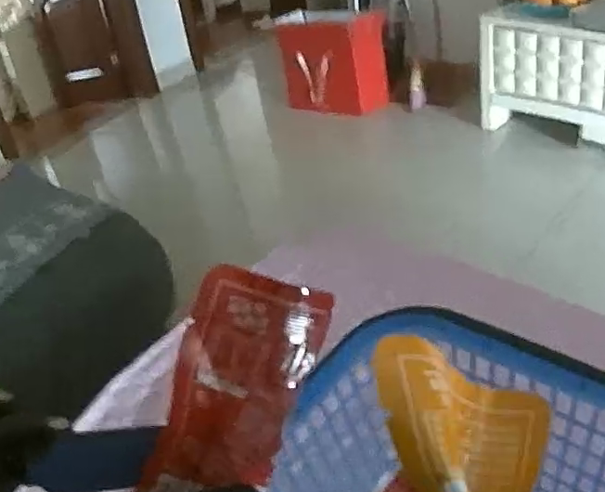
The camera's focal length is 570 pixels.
Prompt: Tell me if point (448,284) is farther away than point (426,46).
A) Yes
B) No
Response: B) No

Prompt: How far off is point (517,254) from whoever took this picture?
A) 1.18 m
B) 0.78 m
Response: A) 1.18 m

Prompt: Looking at this photo, is point (196,185) farther from the camera than point (535,223)?
A) Yes
B) No
Response: A) Yes

Prompt: Which object has the greater depth, point (172,6) or point (31,68)?
A) point (31,68)
B) point (172,6)
Response: A) point (31,68)

